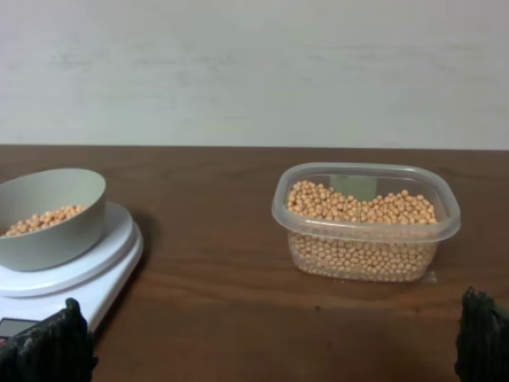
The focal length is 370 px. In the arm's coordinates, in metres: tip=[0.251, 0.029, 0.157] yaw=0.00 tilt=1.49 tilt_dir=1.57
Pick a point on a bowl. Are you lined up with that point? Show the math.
Bowl: at (48, 189)
Spot straight below the gripper: below the image
Error right in the image: about -0.228 m
Error up in the image: about 0.270 m
Image right, in the arm's axes = (cos(yaw), sin(yaw)) = (cos(0.00), sin(0.00)) = (1.000, 0.000)
Image up, in the arm's axes = (-sin(yaw), cos(yaw)) = (0.000, 1.000)
Move = error right * image right + error up * image up = -0.228 * (1.000, 0.000) + 0.270 * (0.000, 1.000) = (-0.228, 0.270) m
Goal = tip + move = (0.251, 0.029) + (-0.228, 0.270) = (0.023, 0.299) m
Length of the move = sqrt((-0.228)^2 + 0.270^2) = 0.353 m
Lined up (within 0.02 m)? 0.353 >= 0.02, so no
